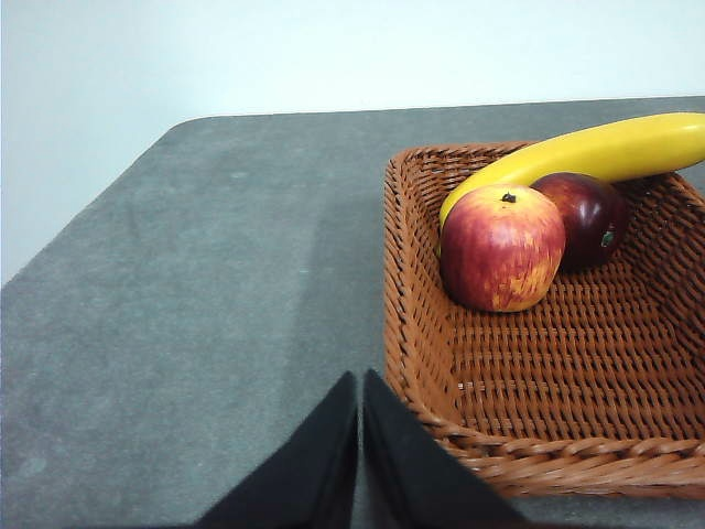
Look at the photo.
To slide the red-and-yellow apple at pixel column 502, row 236 to the nearest side edge of the photo, which way should it move, left or right? -> Right
If you stood behind the camera looking the way it points, which hand would be on the side of the red-and-yellow apple: right or left? -> Right
If the brown woven wicker basket at pixel column 574, row 393 were shoved to the left across the picture, would it head toward the middle or the edge? -> The middle
